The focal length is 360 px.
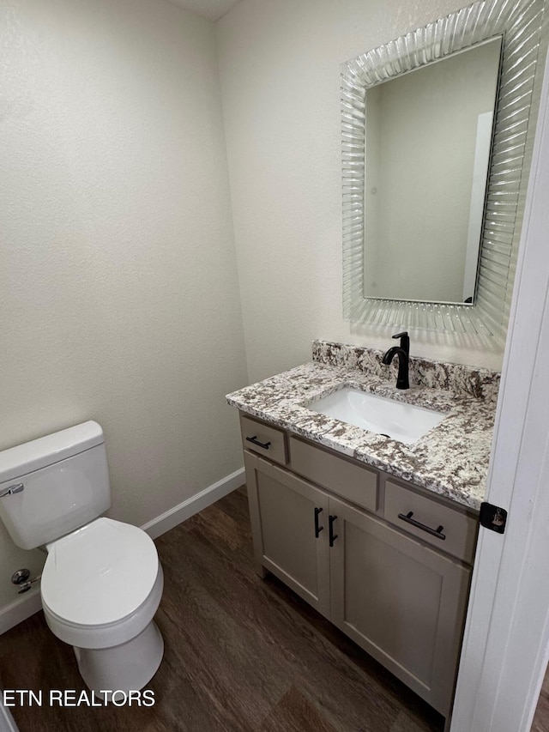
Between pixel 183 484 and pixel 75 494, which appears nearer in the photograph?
pixel 75 494

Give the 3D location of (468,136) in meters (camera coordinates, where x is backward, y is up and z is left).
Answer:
(-1.11, 0.70, -0.59)

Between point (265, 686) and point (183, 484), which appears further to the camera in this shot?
point (183, 484)

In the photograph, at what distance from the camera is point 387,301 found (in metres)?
1.44

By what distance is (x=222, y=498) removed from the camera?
7.31ft

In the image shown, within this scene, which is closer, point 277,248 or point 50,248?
point 50,248

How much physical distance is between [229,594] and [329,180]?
1.81 metres

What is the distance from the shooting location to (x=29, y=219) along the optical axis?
4.38ft

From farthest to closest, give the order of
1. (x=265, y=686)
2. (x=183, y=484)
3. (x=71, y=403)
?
(x=183, y=484)
(x=71, y=403)
(x=265, y=686)

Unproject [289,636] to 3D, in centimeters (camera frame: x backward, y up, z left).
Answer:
(-142, -106, -6)

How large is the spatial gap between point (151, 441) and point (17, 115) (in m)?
1.40

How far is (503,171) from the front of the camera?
1067mm

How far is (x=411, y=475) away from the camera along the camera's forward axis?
89 centimetres

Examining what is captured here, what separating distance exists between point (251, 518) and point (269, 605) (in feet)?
1.24

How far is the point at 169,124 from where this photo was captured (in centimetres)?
162

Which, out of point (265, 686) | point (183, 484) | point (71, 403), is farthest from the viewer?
point (183, 484)

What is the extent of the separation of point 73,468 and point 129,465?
0.37 m

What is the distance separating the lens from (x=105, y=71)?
55.5 inches

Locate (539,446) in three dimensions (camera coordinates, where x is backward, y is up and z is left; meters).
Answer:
(-0.61, -0.13, -0.44)

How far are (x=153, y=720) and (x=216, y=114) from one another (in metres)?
2.47

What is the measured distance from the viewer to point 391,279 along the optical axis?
140 cm

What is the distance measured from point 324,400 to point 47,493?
1112mm

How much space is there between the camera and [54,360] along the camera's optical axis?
1.47 m
